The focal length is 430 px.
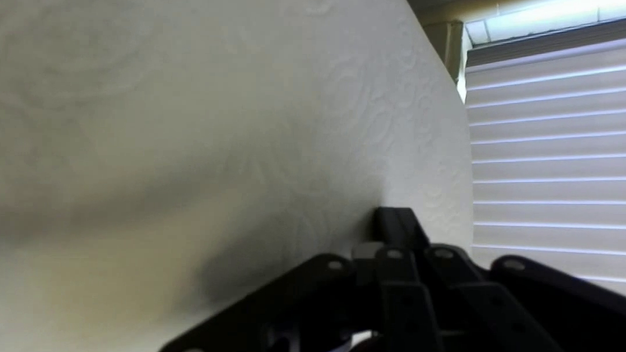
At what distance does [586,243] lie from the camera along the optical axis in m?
0.344

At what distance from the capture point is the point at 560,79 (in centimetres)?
40.4

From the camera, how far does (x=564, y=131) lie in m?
0.386

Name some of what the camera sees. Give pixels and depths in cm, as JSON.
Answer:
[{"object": "paper", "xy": [184, 107], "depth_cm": 10.5}, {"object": "blinds", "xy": [572, 166], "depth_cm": 37.2}]

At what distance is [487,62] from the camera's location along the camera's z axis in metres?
0.449

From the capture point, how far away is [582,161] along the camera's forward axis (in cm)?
37.0

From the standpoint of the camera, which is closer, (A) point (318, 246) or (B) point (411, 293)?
(B) point (411, 293)

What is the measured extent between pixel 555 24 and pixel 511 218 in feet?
0.766

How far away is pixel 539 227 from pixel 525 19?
241mm

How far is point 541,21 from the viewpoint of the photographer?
46.6 centimetres

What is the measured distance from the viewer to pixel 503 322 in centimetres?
8.9

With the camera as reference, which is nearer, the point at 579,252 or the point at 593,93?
the point at 579,252

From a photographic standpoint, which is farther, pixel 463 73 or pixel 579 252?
pixel 463 73

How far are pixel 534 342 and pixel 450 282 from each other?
3.0 centimetres

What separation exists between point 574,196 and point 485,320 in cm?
33.0

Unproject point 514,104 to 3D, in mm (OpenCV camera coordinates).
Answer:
(198, -70, 421)

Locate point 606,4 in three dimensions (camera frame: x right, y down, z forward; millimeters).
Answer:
(293, -171, 430)

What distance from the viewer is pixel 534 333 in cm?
8.5
